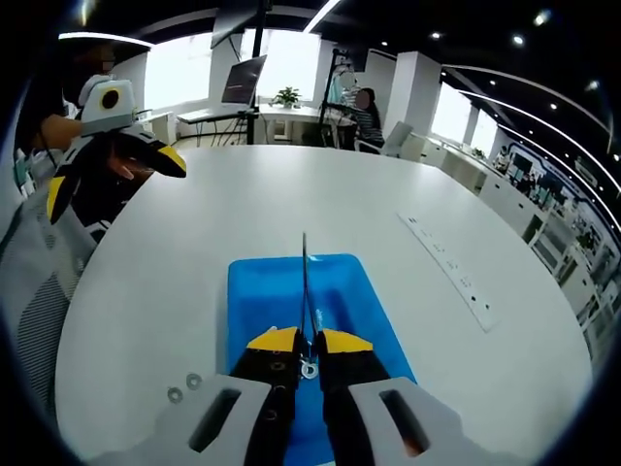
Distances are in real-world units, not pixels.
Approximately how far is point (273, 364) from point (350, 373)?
0.03m

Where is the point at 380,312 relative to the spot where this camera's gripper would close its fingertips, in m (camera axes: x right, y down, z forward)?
(0.052, -0.001, 0.027)

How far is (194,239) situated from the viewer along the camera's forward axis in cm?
25.9

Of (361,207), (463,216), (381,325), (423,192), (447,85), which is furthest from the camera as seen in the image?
(447,85)

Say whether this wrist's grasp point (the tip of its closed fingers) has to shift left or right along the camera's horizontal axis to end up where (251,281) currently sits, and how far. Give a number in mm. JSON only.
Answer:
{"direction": "left", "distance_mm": 60}

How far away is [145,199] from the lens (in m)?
0.32

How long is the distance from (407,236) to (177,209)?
16.31 inches

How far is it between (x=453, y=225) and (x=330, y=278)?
379 millimetres

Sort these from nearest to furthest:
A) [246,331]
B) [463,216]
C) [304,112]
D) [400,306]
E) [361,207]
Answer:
[246,331]
[400,306]
[361,207]
[463,216]
[304,112]

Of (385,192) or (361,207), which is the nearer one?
(361,207)

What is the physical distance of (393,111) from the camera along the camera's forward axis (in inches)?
135.25

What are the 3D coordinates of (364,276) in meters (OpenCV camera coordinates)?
(0.048, 0.035, 0.180)

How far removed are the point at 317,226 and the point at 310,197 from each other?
0.305 feet

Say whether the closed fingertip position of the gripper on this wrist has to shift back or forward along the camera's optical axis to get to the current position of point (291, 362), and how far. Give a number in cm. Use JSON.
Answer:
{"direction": "back", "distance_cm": 5.3}

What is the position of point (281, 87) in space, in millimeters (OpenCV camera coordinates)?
(-593, -2999, 3299)

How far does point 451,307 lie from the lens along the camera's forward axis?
0.22 m

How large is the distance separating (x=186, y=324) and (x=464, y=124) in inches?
256.47

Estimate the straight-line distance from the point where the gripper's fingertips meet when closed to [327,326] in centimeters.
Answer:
7.0

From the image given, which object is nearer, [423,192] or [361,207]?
[361,207]

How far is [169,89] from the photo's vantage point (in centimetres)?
267.5

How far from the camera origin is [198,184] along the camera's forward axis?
38.5 centimetres

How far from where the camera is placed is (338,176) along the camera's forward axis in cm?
50.6

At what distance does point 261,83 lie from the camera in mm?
3155

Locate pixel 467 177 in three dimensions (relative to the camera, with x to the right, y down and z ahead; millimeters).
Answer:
(2354, -907, 2346)

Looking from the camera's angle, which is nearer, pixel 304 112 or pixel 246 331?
pixel 246 331

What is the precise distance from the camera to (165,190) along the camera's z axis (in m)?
0.35

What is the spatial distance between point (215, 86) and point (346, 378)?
4.74m
